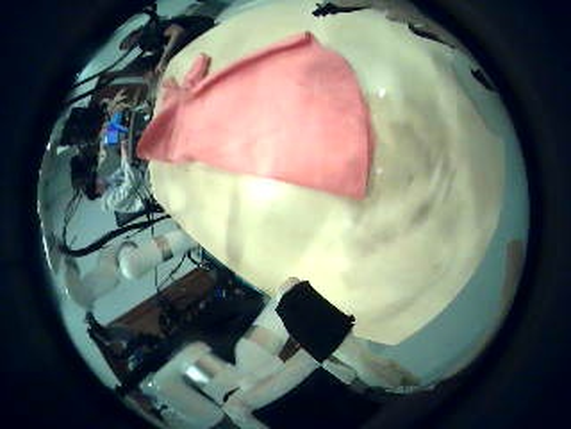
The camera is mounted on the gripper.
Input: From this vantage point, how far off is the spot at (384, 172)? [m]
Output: 0.140
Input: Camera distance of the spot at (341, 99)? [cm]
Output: 13.2
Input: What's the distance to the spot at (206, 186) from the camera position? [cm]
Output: 30.2
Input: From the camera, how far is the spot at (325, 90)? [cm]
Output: 13.7
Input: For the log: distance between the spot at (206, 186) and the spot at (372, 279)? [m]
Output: 0.397
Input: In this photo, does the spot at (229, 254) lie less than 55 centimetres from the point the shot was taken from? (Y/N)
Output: Y
